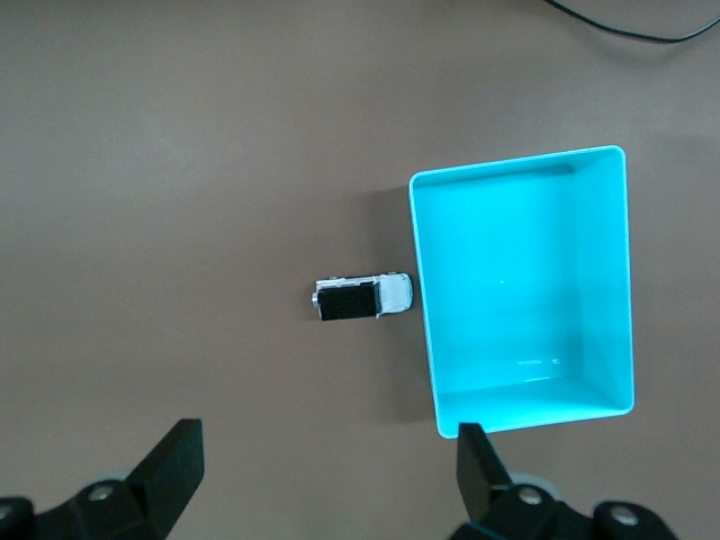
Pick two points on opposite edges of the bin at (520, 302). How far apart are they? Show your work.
Actual size: about 25.4 cm
Edges: (424, 304), (630, 280)
Size in pixels = sqrt((630 - 424)^2 + (304 - 280)^2) = 207 px
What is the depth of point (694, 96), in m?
0.569
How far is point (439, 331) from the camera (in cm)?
61.6
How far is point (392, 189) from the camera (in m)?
0.585
